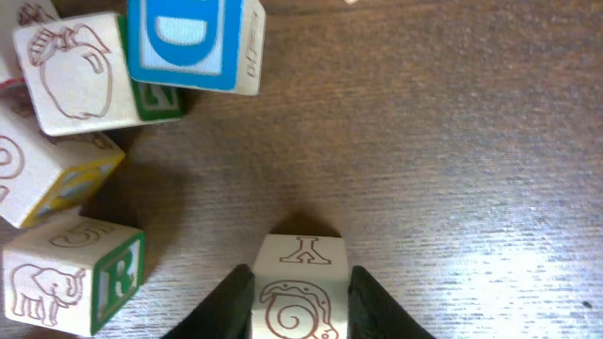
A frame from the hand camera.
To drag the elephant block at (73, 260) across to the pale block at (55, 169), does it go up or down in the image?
up
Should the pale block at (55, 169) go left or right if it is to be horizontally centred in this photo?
right
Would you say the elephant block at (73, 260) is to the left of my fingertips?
yes
